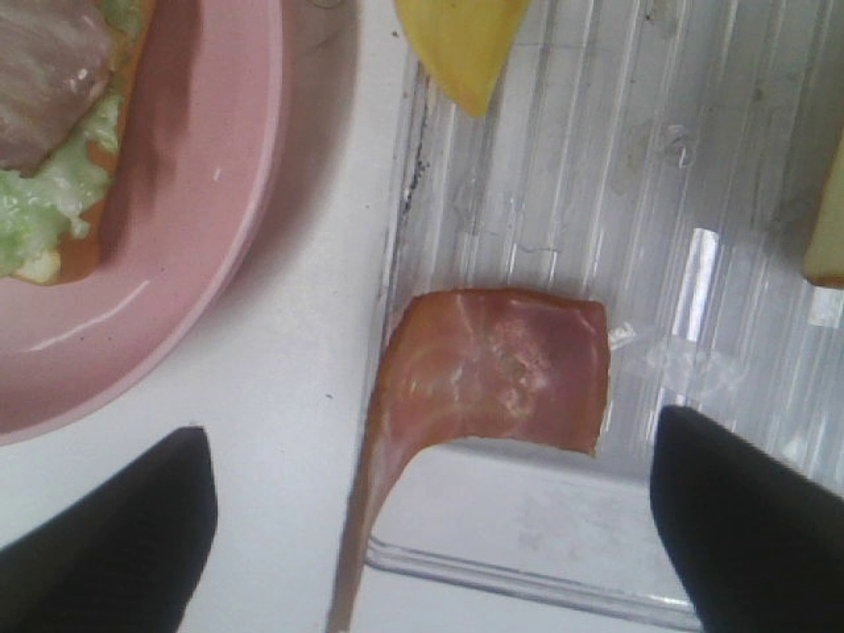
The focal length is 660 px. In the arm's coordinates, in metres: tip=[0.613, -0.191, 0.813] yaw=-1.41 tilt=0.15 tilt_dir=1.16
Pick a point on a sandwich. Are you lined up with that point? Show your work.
Sandwich: pixel (69, 52)
Where the gripper would land: (444, 358)
Error right in the picture ~ -0.090 m
Error up in the picture ~ 0.073 m
Picture right, in the arm's axes = (cos(yaw), sin(yaw)) = (cos(-1.41), sin(-1.41)) = (0.160, -0.987)
Picture up, in the arm's axes = (-sin(yaw), cos(yaw)) = (0.987, 0.160)
Move = error right * picture right + error up * picture up = -0.090 * (0.160, -0.987) + 0.073 * (0.987, 0.160) = (0.058, 0.101) m
Goal = tip + move = (0.613, -0.191) + (0.058, 0.101) = (0.671, -0.090) m
Length of the move = sqrt(0.058**2 + 0.101**2) = 0.116 m
Lined up (within 0.02 m)? 0.116 >= 0.02, so no
